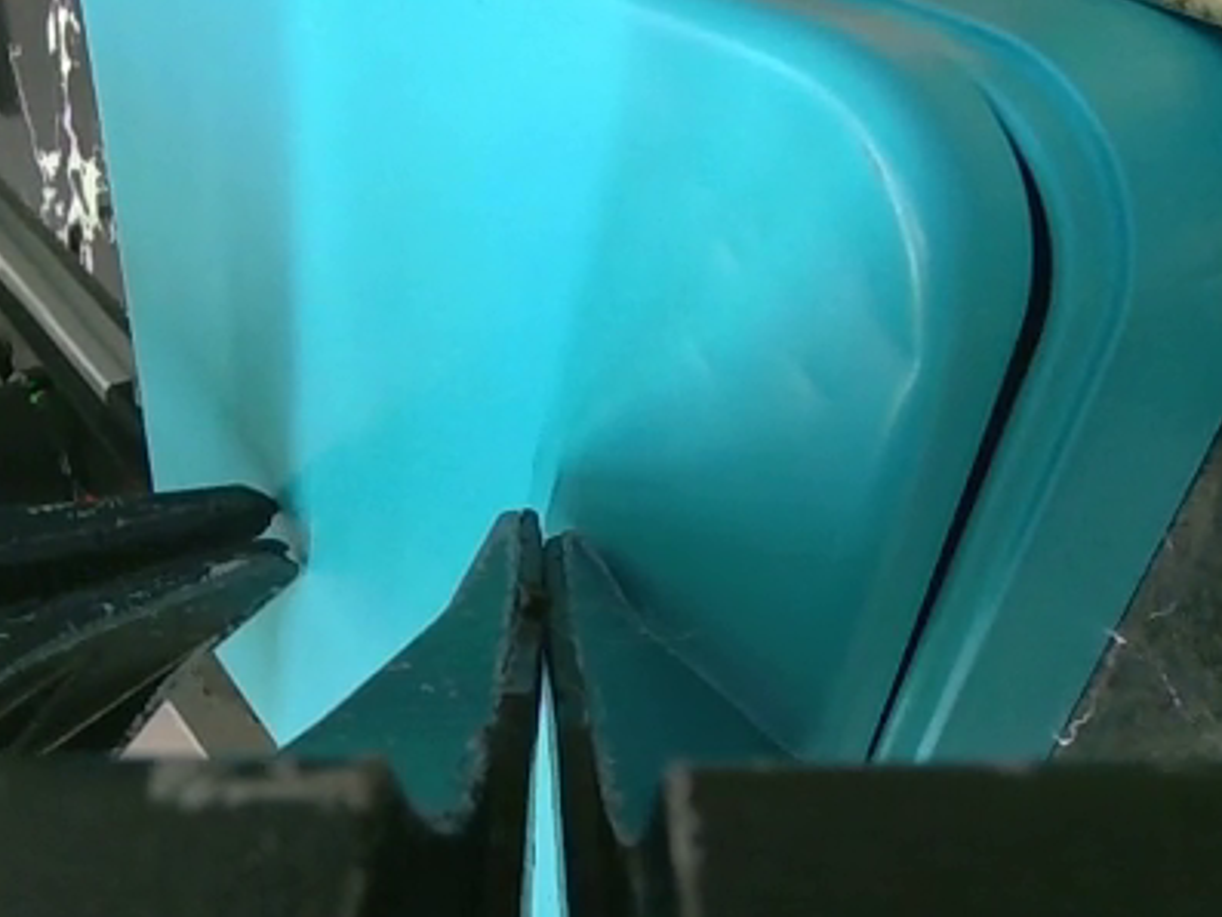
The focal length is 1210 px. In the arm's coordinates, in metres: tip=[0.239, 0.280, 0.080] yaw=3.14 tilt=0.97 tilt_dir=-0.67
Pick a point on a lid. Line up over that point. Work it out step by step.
Lid: pixel (580, 192)
Where the gripper would land: (561, 542)
Offset right in the image ≈ 0.008 m
Offset up in the image ≈ 0.045 m
Image right, in the arm's axes = (cos(yaw), sin(yaw)) = (cos(3.14), sin(3.14)) = (-1.000, 0.002)
Image up, in the arm's axes = (-sin(yaw), cos(yaw)) = (-0.002, -1.000)
Move = offset right * image right + offset up * image up = 0.008 * (-1.000, 0.002) + 0.045 * (-0.002, -1.000) = (-0.008, -0.045) m
Target = tip + move = (0.239, 0.280) + (-0.008, -0.045) = (0.231, 0.235) m
Distance to move = sqrt((-0.008)^2 + (-0.045)^2) = 0.046 m
Already lined up (within 0.02 m)? 0.046 >= 0.02, so no
